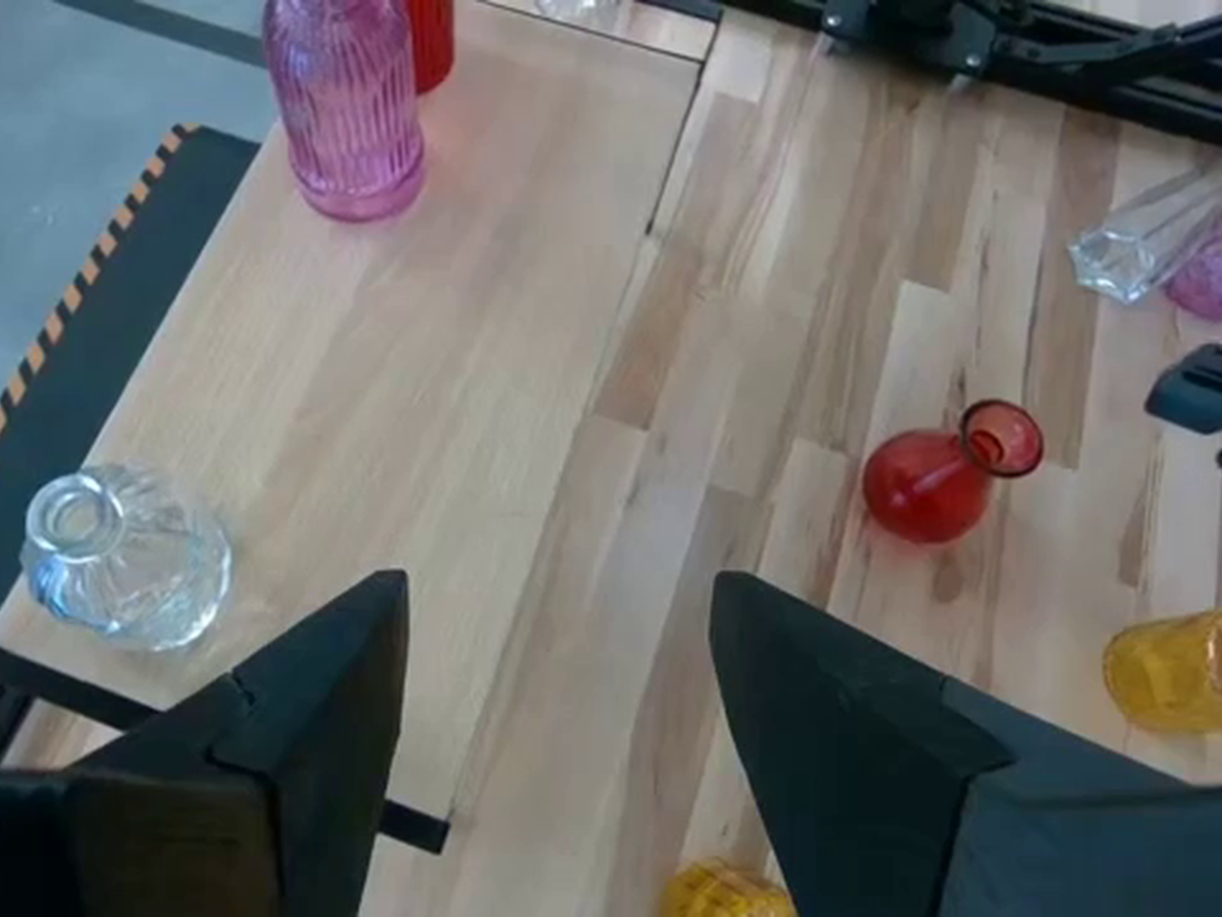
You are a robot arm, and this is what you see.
Given the pink ribbed vase @ (334, 39) and the yellow vase @ (1207, 671), the farther one from the lens is the yellow vase.
Measured point to point, the round red vase @ (935, 469) and the ribbed red vase @ (436, 49) are 13.6 inches apart.
From the image, the width of the round red vase @ (935, 469) is estimated at 2.3 inches.
From the viewpoint of this photo, the round red vase @ (935, 469) is 17.7 inches away.
